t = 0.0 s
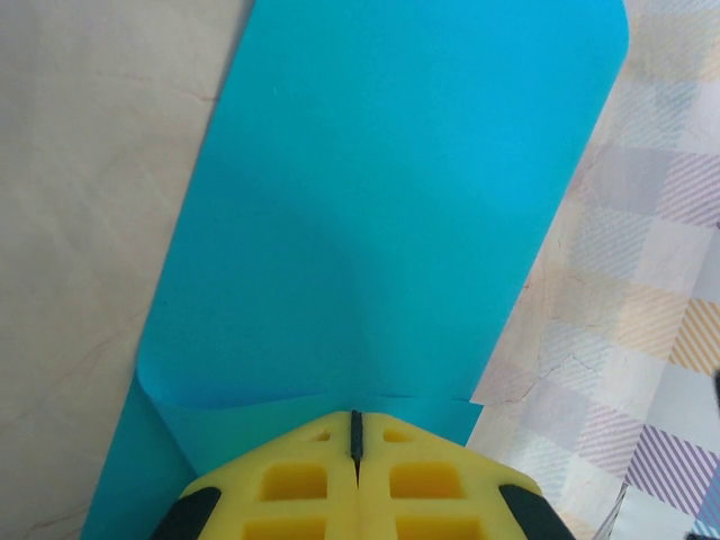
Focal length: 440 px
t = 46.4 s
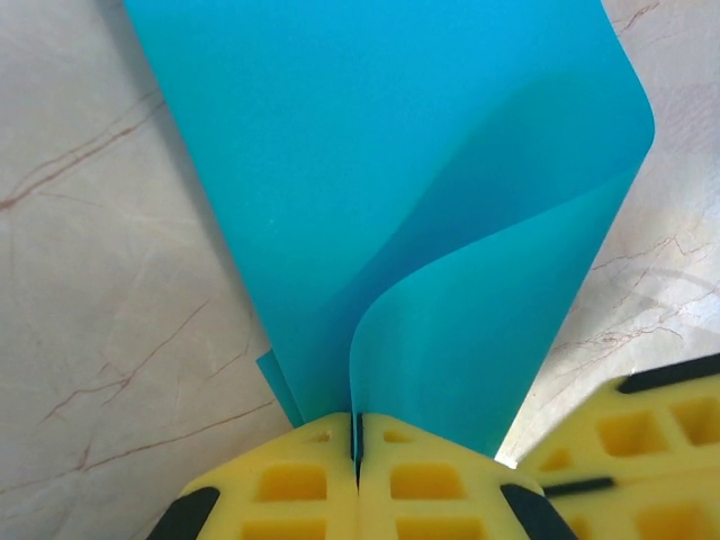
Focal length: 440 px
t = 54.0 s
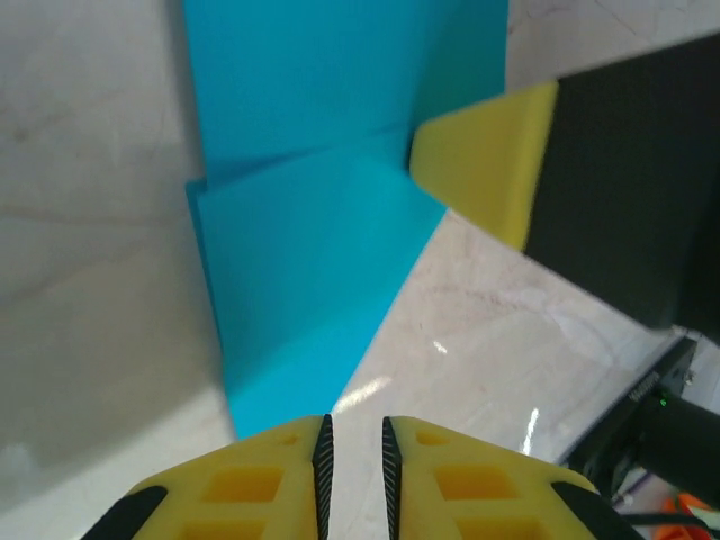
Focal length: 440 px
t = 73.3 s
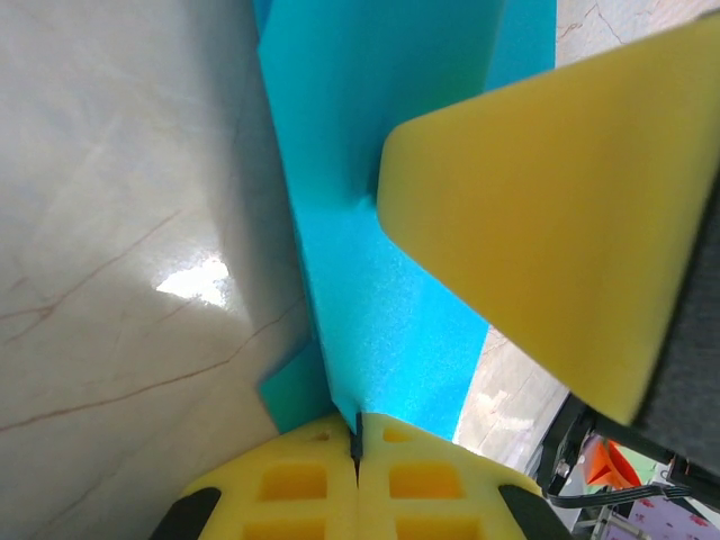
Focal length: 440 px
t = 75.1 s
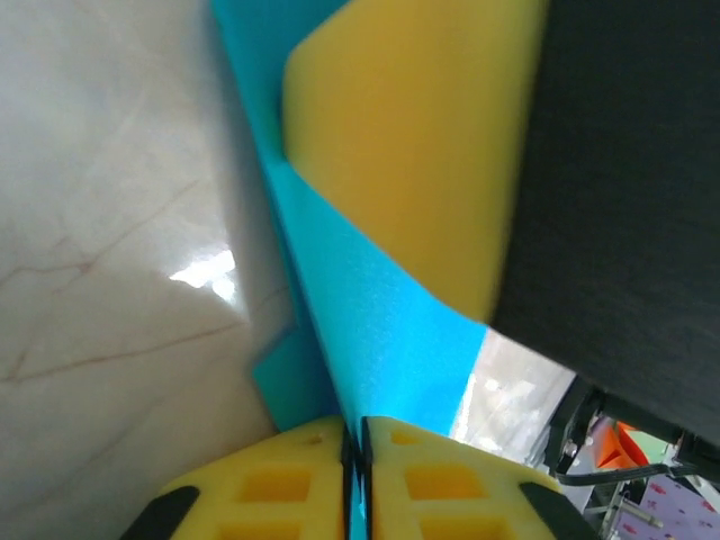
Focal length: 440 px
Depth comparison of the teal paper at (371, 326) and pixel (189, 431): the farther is the teal paper at (371, 326).
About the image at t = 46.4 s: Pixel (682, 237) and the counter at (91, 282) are 19.6 centimeters apart.
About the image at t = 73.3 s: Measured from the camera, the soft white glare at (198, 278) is 5.7 centimeters away.
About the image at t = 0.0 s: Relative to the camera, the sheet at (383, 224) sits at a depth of 8.4 centimeters.
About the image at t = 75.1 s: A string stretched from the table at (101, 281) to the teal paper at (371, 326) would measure 5.4 centimeters.
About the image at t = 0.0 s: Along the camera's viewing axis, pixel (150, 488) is 6.4 centimeters out.
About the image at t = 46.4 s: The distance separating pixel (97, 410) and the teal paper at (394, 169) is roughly 6.3 centimeters.
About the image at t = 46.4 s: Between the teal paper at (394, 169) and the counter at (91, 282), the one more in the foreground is the counter.
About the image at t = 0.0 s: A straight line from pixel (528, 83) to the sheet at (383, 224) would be 5.7 centimeters long.
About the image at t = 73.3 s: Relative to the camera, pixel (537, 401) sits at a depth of 24.6 centimeters.
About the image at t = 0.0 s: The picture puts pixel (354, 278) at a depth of 8.2 centimeters.
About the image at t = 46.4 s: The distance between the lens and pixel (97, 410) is 6.5 centimeters.
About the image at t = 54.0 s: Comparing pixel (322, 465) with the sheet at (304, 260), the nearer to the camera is pixel (322, 465).
